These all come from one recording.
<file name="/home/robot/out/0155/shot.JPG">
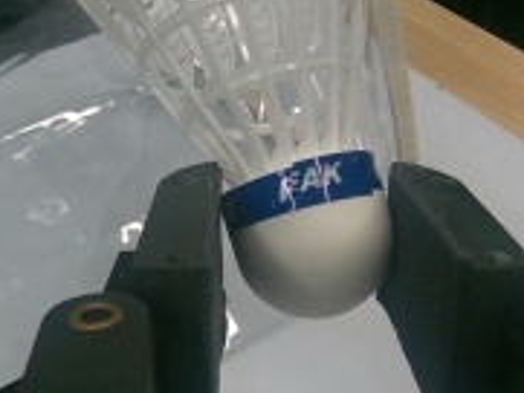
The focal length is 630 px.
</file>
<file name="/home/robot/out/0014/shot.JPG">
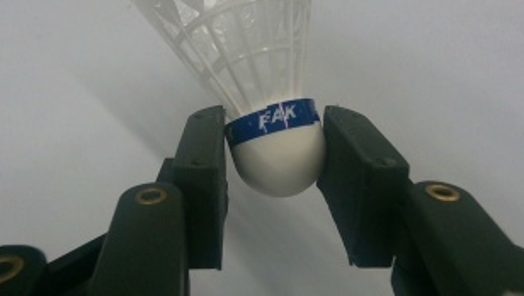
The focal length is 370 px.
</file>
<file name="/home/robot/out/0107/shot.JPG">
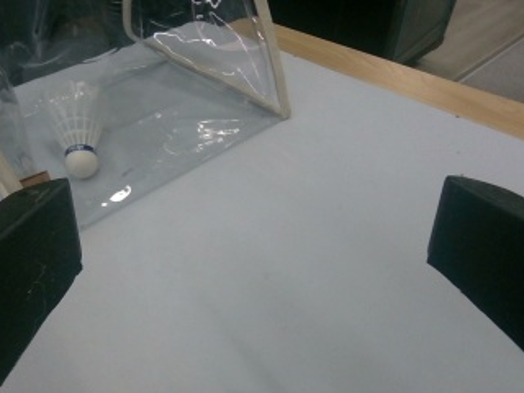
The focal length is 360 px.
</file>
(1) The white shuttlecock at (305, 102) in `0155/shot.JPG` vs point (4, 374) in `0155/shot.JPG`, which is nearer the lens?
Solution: The white shuttlecock at (305, 102) in `0155/shot.JPG` is nearer.
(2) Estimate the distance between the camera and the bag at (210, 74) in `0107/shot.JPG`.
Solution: Around 15.5 in.
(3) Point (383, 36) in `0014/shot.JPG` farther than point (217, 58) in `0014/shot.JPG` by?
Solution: Roughly 3.6 in.
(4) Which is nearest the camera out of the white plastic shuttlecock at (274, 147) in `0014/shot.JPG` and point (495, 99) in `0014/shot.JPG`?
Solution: I'd say the white plastic shuttlecock at (274, 147) in `0014/shot.JPG`.
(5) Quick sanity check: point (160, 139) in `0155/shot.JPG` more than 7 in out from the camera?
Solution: yes
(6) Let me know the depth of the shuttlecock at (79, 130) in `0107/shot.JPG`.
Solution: 11.7 in.
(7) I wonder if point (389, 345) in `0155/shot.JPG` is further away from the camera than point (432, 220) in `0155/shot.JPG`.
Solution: yes
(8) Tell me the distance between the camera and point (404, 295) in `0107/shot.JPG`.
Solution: 8.7 in from the camera.
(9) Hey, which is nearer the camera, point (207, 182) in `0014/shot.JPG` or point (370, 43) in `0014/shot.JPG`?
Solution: It's point (207, 182) in `0014/shot.JPG`.
